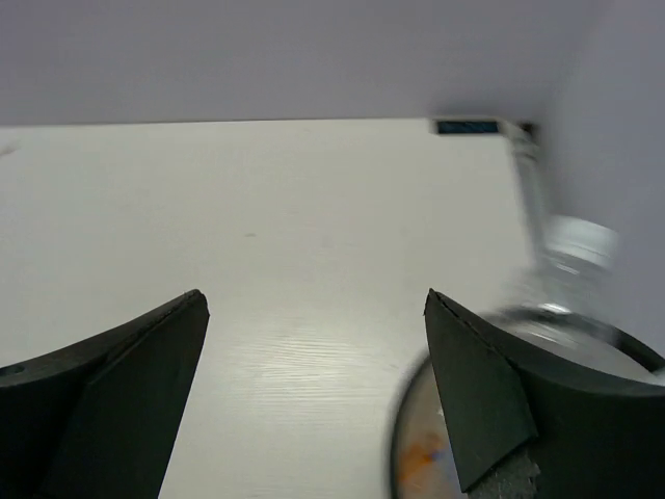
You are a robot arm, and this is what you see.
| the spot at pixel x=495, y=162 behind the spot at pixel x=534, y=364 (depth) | 0.533 metres. |
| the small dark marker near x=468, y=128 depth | 0.646 metres. |
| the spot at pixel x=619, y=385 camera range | 0.068 metres. |
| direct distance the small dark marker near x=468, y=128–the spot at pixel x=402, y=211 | 0.190 metres. |
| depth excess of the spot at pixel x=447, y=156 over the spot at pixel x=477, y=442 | 0.528 metres. |
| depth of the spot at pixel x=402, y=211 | 0.587 metres. |
